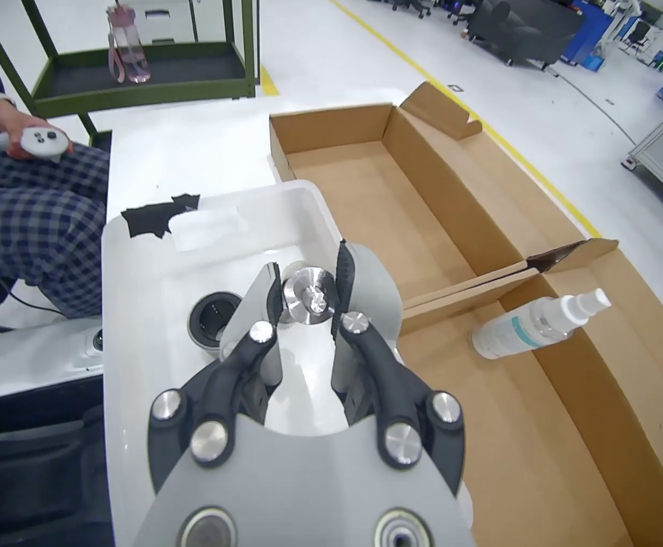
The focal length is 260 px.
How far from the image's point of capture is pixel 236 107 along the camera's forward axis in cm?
46.5

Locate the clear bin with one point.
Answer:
[143,243]

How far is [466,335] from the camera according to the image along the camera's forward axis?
1.023 feet

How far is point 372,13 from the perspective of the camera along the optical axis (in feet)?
9.30

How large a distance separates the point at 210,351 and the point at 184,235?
4.95 inches

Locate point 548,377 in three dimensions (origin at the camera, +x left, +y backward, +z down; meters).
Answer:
(-0.251, -0.299, 0.122)

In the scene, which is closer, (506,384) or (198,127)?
(506,384)

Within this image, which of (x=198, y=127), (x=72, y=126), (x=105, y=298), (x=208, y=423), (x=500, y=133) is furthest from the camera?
(x=500, y=133)

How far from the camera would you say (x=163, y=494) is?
0.157 feet

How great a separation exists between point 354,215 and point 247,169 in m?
0.19

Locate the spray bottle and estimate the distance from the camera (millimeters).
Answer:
(532, 325), 229 millimeters

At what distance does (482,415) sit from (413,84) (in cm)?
246.0

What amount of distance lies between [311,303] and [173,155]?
0.42 metres

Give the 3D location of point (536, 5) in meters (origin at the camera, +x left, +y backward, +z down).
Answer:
(-2.111, -2.316, -2.716)

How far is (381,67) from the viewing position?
207.7cm

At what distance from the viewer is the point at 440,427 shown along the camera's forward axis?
68 mm

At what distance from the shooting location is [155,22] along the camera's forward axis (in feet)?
3.88

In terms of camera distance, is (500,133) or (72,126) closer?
(72,126)

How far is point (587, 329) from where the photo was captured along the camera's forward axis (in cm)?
26.4
